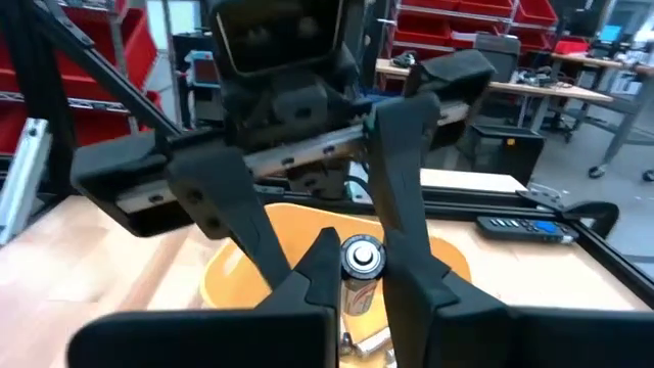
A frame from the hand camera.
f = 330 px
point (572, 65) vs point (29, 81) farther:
Point (572, 65)
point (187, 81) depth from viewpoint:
2.214 m
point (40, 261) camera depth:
0.338 m
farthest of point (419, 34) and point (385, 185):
Point (419, 34)
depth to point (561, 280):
0.390 m
